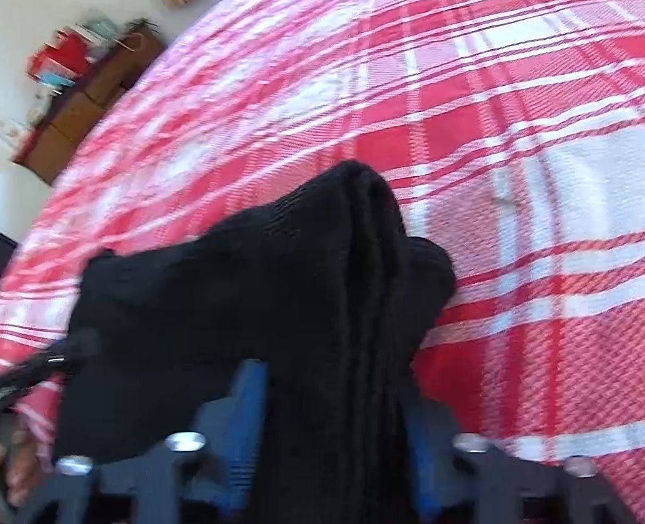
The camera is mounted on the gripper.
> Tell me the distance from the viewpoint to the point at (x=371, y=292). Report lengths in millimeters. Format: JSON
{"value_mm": 108}
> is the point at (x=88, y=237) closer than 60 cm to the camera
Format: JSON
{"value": true}
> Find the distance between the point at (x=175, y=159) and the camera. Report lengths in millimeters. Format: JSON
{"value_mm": 369}
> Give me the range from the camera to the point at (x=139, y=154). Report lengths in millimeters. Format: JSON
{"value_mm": 462}
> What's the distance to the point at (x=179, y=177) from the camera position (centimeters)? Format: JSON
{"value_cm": 33.3}
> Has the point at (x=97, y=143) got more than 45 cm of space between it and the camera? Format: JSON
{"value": true}
